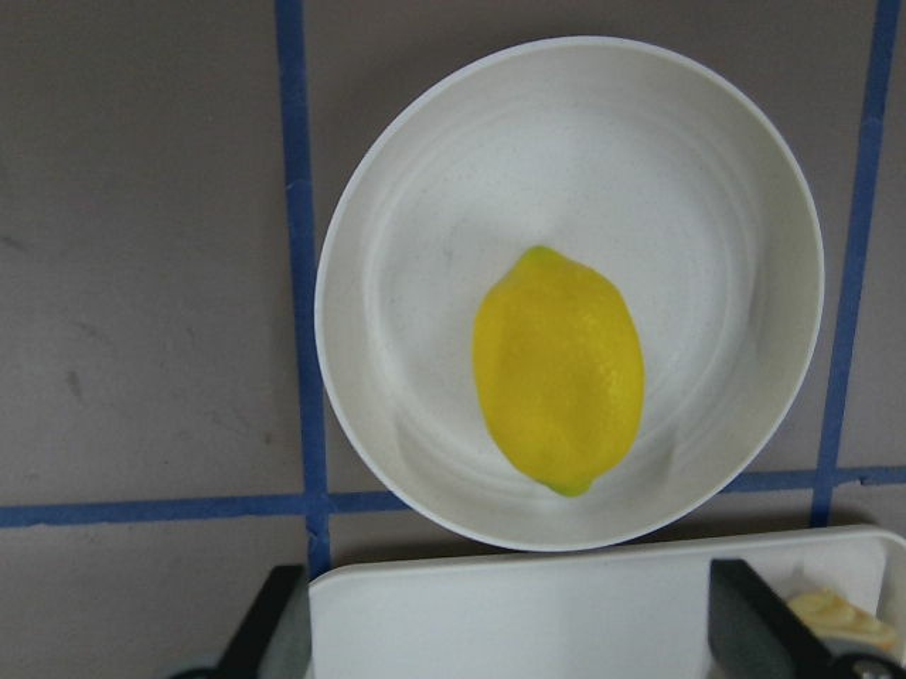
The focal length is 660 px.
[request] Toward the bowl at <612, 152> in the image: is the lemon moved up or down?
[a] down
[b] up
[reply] [b]
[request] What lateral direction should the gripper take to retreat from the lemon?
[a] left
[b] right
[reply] [a]
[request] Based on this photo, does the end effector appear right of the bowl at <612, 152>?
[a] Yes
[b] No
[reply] [b]
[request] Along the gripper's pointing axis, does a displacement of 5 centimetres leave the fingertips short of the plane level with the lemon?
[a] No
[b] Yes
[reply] [b]
